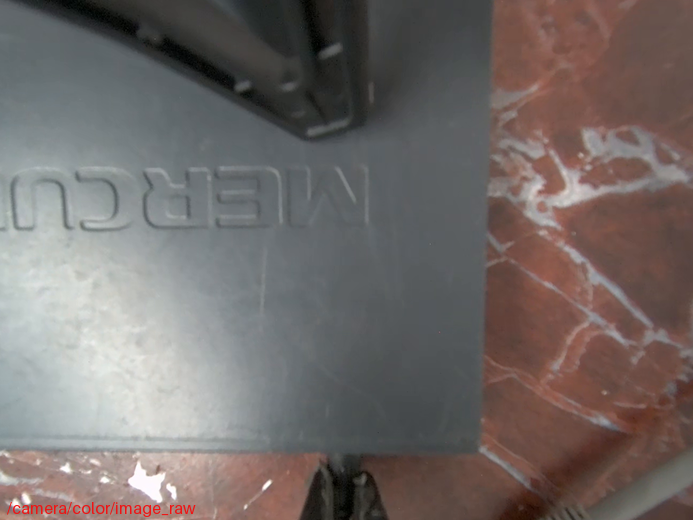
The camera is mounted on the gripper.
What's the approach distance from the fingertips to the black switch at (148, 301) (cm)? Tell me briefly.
Around 0.9 cm forward.
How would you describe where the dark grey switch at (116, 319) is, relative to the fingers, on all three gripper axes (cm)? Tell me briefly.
4.9 cm left, 4.4 cm up and 0.8 cm forward in the hand's frame.
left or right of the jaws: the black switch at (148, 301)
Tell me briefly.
It's left for the black switch at (148, 301).
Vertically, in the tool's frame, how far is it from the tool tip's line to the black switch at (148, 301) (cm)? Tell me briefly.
Just 4.7 cm up.
